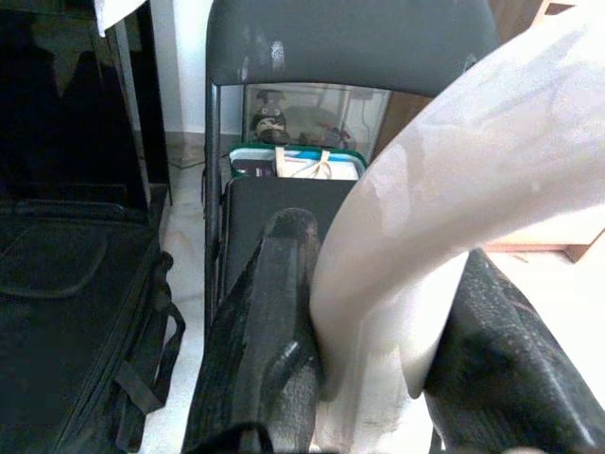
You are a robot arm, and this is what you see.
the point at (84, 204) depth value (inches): 32.9
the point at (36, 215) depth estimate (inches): 31.5
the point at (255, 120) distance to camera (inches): 45.8
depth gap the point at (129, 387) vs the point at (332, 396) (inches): 21.7
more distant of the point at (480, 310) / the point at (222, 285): point at (222, 285)
